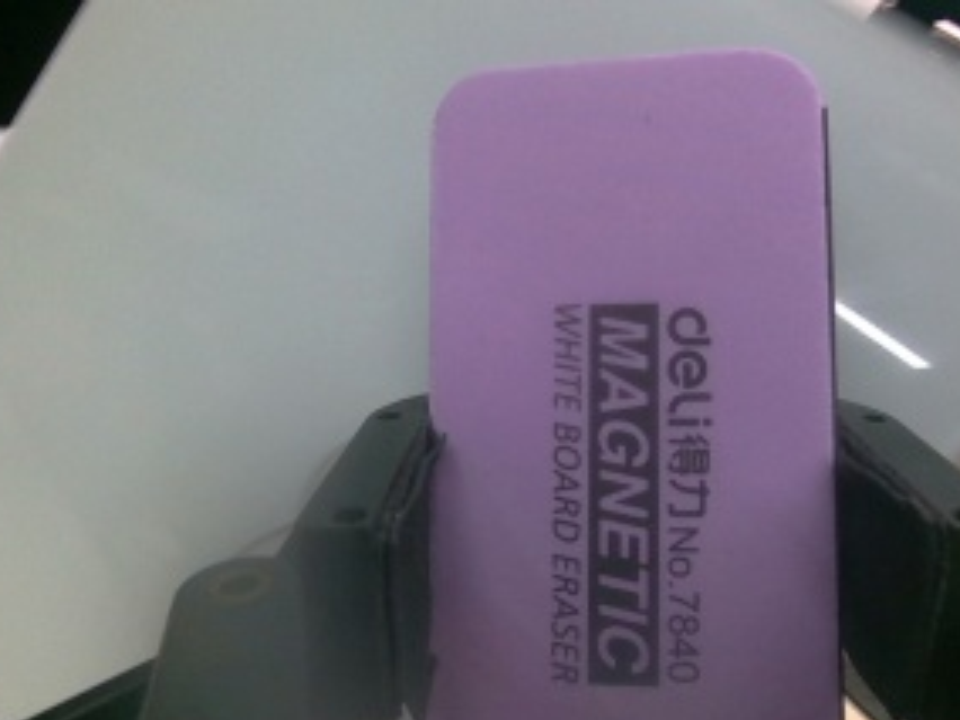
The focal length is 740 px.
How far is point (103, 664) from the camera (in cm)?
16.0
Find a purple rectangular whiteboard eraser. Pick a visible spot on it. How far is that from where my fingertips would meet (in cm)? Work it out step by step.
Where the fingertips would meet: pixel (614, 448), depth ≈ 11.2 cm
Purple rectangular whiteboard eraser: pixel (640, 684), depth ≈ 8.4 cm
Forward = object depth - fingertip depth = 8.4 - 11.2 = -2.8 cm
Right of the fingertips ≈ 0.1 cm
Down from the fingertips ≈ 2.6 cm
Total distance = sqrt(forward^2 + right^2 + down^2) = sqrt((-2.8)^2 + 0.1^2 + 2.6^2) = 3.8 cm
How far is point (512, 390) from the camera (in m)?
0.089
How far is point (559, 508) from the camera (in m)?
0.087
